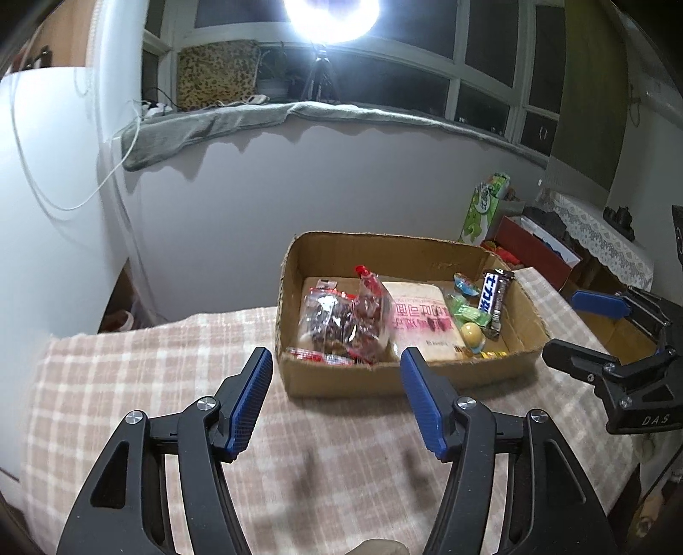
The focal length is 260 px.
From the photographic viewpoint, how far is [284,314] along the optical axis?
210mm

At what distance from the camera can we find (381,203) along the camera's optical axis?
0.721 metres

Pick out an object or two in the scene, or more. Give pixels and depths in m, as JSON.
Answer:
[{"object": "checked cloth", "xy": [150, 384], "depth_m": 0.191}, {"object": "chocolate bar", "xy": [493, 299], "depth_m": 0.263}, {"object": "wrapped bread pack", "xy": [421, 316], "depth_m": 0.241}, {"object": "shallow cardboard box", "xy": [384, 252], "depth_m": 0.311}]

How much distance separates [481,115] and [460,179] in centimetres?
122.4

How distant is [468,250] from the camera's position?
314 millimetres

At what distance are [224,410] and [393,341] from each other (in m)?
0.167

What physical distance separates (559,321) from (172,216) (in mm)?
826

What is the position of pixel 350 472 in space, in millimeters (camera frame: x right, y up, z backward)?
(10, -143, -162)

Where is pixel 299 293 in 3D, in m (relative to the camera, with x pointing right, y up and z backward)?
(-0.042, -0.010, -0.293)

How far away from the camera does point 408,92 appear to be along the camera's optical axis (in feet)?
3.868

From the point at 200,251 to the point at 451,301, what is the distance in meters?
0.608

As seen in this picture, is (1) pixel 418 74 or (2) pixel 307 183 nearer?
(2) pixel 307 183

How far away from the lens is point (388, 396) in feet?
0.705

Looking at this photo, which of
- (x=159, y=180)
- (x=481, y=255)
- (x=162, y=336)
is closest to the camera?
(x=162, y=336)

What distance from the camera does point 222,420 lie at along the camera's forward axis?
0.230 feet

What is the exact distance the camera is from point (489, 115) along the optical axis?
4.556 ft

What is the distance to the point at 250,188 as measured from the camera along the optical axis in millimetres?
575

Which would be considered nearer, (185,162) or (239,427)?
(239,427)
